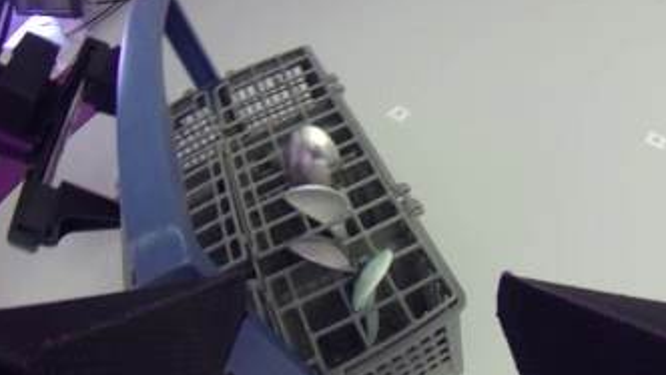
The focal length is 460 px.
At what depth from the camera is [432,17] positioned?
0.499m

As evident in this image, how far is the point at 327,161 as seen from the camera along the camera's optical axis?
22.4cm

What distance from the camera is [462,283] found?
0.296 metres

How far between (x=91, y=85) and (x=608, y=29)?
50.0cm

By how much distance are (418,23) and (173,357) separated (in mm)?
496

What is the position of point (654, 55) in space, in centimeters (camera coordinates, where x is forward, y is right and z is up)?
(36.8, 32.7, 13.4)

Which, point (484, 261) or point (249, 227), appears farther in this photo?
point (484, 261)

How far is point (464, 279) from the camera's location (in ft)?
0.975

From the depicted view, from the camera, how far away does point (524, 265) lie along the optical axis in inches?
11.36

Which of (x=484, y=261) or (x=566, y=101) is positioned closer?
(x=484, y=261)

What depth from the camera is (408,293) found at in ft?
0.565

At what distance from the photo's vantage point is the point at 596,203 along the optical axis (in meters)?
0.298

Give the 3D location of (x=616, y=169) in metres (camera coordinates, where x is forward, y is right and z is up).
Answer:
(0.309, 0.222, 0.012)

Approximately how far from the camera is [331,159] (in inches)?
8.86

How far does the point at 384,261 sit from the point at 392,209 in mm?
30

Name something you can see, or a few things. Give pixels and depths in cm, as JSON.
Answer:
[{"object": "basket", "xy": [295, 251], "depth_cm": 20.0}]

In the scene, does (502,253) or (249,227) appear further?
(502,253)

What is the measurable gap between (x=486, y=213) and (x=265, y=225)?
18.0cm
